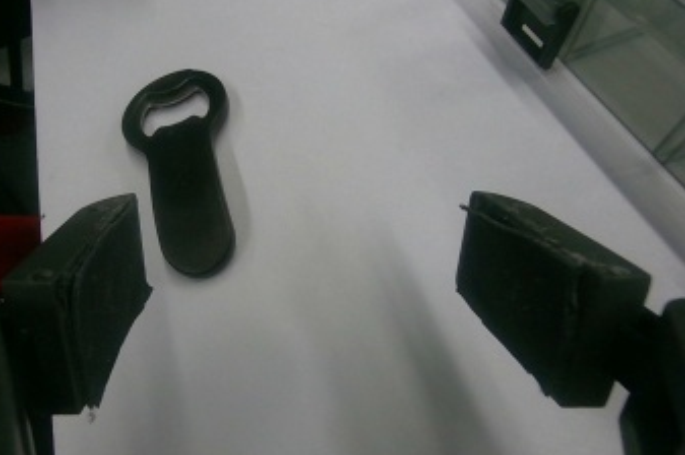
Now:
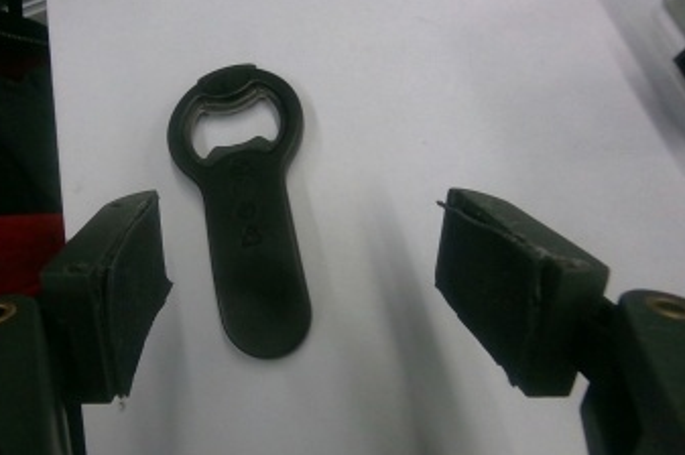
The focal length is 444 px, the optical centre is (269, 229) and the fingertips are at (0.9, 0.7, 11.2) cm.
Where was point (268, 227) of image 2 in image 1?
[198, 175]
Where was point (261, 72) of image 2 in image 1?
[196, 72]
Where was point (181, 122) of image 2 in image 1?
[133, 115]
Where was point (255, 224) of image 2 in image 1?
[188, 173]
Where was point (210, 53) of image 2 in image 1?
[158, 67]
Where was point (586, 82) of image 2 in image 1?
[444, 48]
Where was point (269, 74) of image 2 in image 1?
[202, 72]
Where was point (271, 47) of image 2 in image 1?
[205, 56]
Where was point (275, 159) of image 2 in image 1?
[206, 129]
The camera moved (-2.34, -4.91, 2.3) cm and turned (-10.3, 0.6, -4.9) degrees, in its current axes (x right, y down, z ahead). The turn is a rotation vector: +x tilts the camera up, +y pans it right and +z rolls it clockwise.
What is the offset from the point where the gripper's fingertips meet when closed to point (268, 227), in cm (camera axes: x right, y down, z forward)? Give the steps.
In image 1: (198, 175)
Lens distortion: small
Corrected for the turn = (198, 175) rotated by (10.3, -0.6, 4.9) degrees = (199, 85)
Shift in y = 85 − 227 = -142 px
Pixels from centre = 85 − 229 = -144 px
Depth = (focal length × move down − pixels from centre × move ahead) ÷ shift = (444 × (-4.91) − (-144) × 2.3) ÷ (-142) = (-2180.04 − (-331.2)) ÷ (-142) = -1848.84 ÷ (-142) = 13.0 cm
Right of the camera = (x − centre x) × depth ÷ focal length = (268 − 269) × 13.0 ÷ 444 = 0.0 cm
Down from the camera = (y − centre y) × depth ÷ focal length = (227 − 229) × 13.0 ÷ 444 = -0.1 cm
Offset = (right, down, depth) − fingertips = (0.0, -0.1, 13.0) − (0.9, 0.7, 11.2) = (-0.9, -0.8, 1.8) cm
Would closing now pinch that exact spot? no
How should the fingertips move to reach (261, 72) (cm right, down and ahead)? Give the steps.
In image 1: (196, 72)
Lens distortion: small
Corrected for the turn = (196, 72) rotated by (10.3, -0.6, 4.9) degrees = (203, -32)
Shift in y = -32 − 72 = -104 px
Pixels from centre = -32 − 229 = -261 px
Depth = (focal length × move down − pixels from centre × move ahead) ÷ shift = (444 × (-4.91) − (-261) × 2.3) ÷ (-104) = (-2180.04 − (-600.3)) ÷ (-104) = -1579.74 ÷ (-104) = 15.2 cm
Right of the camera = (x − centre x) × depth ÷ focal length = (261 − 269) × 15.2 ÷ 444 = -0.3 cm
Down from the camera = (y − centre y) × depth ÷ focal length = (72 − 229) × 15.2 ÷ 444 = -5.4 cm
Offset = (right, down, depth) − fingertips = (-0.3, -5.4, 15.2) − (0.9, 0.7, 11.2) = (-1.2, -6.1, 4.0) cm
Would closing now pinch that exact spot? no
